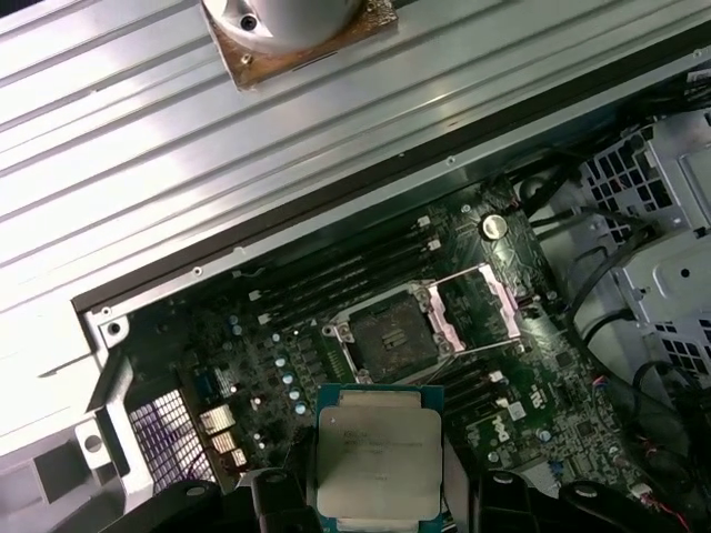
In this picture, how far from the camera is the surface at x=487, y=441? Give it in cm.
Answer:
35.8 centimetres
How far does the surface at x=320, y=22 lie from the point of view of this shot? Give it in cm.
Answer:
36.4 centimetres
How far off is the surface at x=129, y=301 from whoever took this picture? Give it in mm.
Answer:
218 millimetres
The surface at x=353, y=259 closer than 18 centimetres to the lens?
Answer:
no
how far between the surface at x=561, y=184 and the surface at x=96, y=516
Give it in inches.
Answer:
18.7 inches
